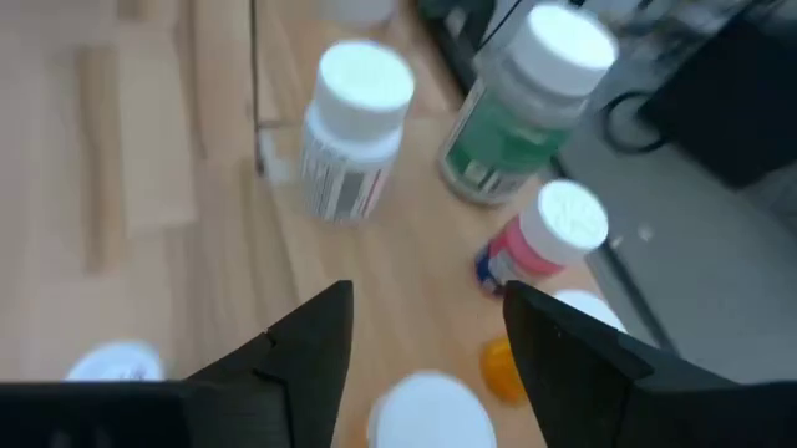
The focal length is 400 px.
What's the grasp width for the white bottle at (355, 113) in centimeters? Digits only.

4.8

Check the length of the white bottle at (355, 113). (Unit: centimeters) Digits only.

9.7

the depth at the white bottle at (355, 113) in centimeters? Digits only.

17.1

